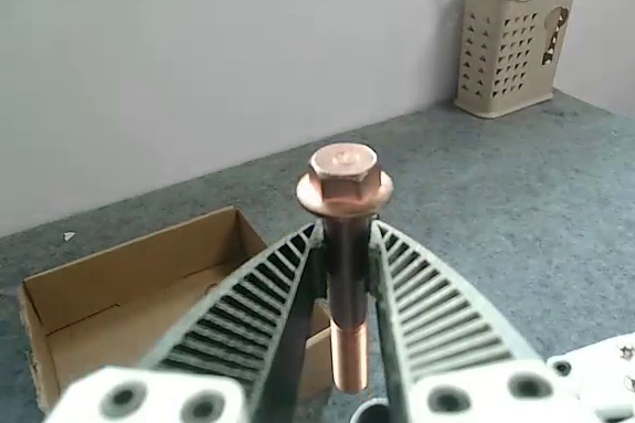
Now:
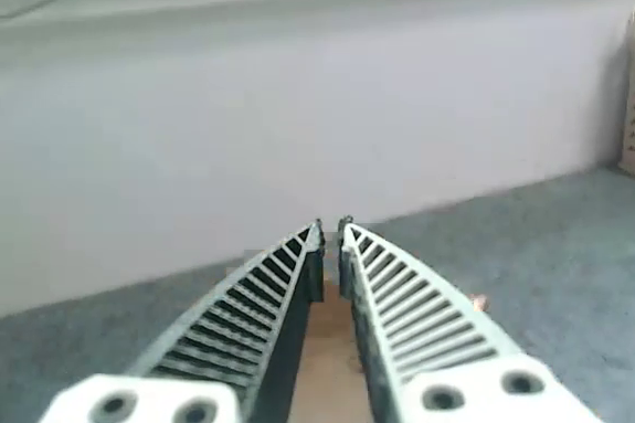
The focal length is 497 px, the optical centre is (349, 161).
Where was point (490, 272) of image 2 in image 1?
hidden
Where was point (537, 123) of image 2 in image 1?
[383, 68]
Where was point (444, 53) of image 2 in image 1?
[292, 2]
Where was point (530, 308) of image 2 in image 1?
hidden
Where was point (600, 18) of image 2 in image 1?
out of view
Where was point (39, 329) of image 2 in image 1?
out of view
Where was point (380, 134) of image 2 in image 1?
[234, 83]
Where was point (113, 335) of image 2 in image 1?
out of view
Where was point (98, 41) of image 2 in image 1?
out of view
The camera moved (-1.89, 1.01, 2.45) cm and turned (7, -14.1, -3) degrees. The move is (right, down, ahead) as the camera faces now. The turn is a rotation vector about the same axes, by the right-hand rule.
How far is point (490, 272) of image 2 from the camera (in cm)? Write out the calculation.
In image 1: hidden, so can't triangulate
Estimated depth: about 45.6 cm
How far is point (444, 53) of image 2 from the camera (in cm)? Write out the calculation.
In image 1: (292, 2)
Lens distortion: small
Corrected for the turn = (292, 2) rotated by (-7, 14.1, 3) degrees = (422, 67)
Disparity in x = 422 - 444 = -22 px
Pixels from centre = 422 - 349 = 73 px
Depth = (focal length * move right - pixels from centre * move ahead) / disparity = (497 * (-1.89) - 73 * 2.45) / (-22) = (-939.33 - 178.85) / (-22) = -1118.18 / (-22) = 50.8 cm
